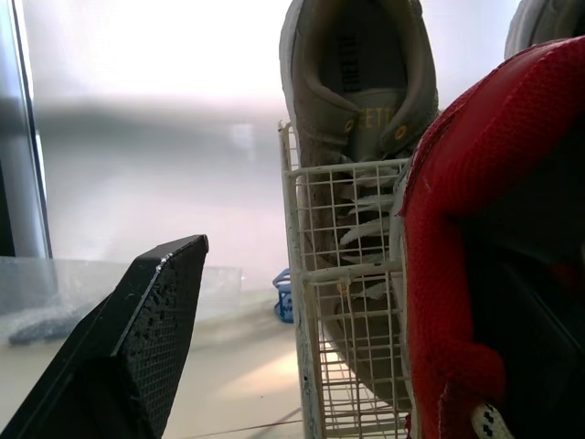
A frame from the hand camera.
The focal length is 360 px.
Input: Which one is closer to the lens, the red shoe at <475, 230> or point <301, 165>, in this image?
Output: The red shoe at <475, 230>.
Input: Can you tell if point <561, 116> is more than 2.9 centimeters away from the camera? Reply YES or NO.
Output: YES.
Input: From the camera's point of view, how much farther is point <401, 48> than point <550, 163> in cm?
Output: 13.5 centimeters.
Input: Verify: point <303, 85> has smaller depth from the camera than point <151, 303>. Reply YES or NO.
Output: NO.
